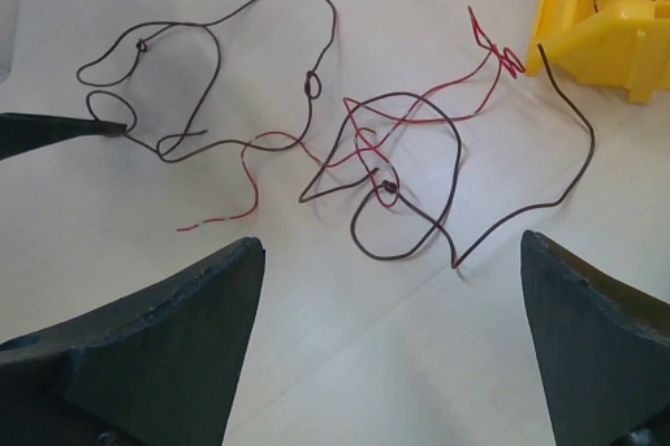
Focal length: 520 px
Looking down the gripper's axis, how far ahead of the tips is the yellow bin located at (666, 21)? Use cm. Answer in JSON.
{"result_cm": 8.8}
How far apart sideways are the gripper tips and the yellow bin located at (666, 21), and in what direction? Use cm. Answer in JSON. Positive means right.
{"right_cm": 10.3}
